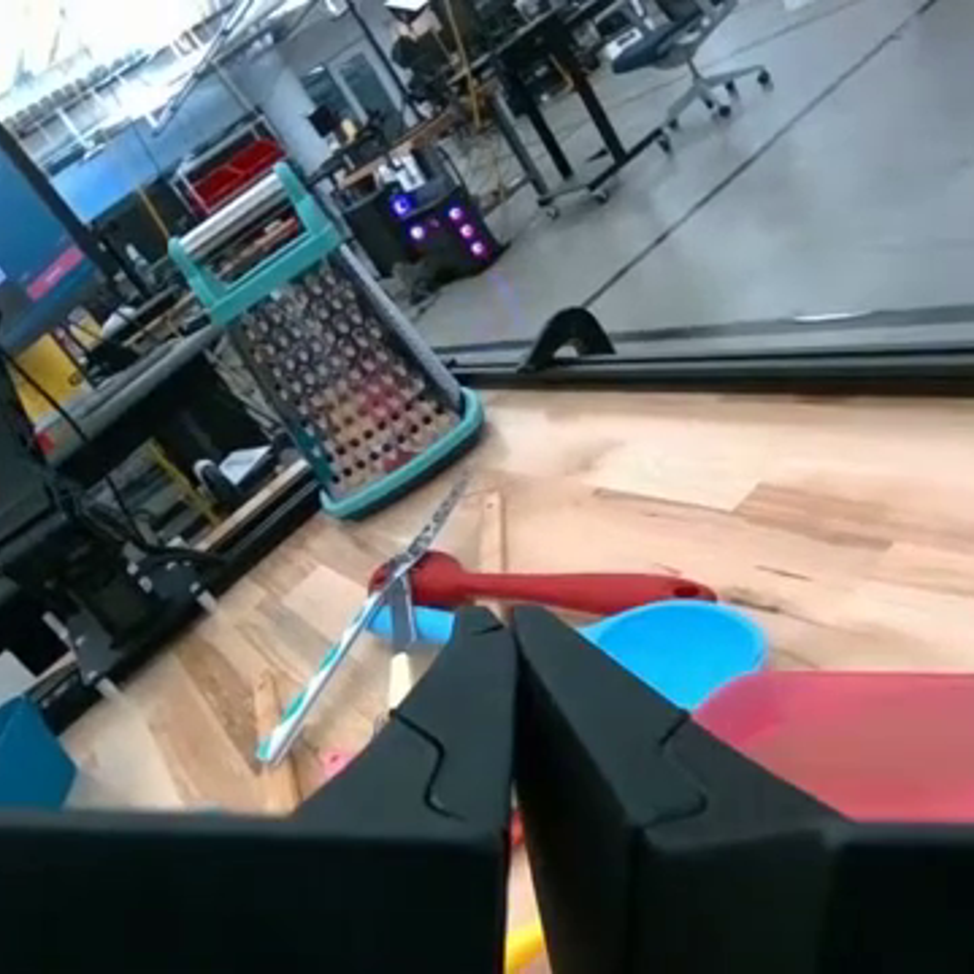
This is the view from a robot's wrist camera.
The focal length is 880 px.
If the blue spoon at 683,645 rolls and bumps the thin metal utensil at 285,731, does the thin metal utensil at 285,731 get pushed right or left as the camera sees it? -> Left
If a sheet were pulled sideways across the picture so it covered the thin metal utensil at 285,731 before the blue spoon at 683,645, which side would it come from, left or right? -> Left
